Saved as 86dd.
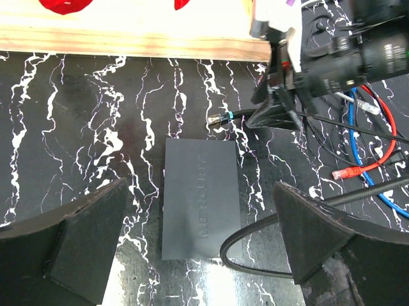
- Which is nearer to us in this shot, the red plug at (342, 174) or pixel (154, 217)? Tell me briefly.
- Pixel (154, 217).
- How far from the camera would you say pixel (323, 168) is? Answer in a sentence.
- It's roughly 39.7 centimeters from the lens.
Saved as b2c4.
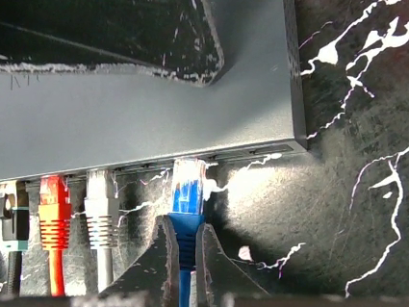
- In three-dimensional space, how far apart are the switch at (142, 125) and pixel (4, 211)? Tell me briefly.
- ~9.6 centimeters
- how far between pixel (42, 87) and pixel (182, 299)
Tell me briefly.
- Somewhere around 11.3 centimeters.
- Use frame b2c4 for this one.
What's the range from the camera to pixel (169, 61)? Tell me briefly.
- Approximately 11.8 centimeters.
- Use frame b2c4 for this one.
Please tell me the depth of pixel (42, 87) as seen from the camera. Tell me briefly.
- About 17.3 centimeters from the camera.
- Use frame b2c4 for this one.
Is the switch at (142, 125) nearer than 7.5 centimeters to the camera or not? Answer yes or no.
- no
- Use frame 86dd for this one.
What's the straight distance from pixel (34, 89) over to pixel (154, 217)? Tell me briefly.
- About 26.6 centimeters, straight-line.
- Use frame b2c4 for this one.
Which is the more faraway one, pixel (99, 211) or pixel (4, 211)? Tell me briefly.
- Pixel (4, 211), I'd say.
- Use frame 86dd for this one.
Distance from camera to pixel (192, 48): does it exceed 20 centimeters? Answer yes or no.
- yes
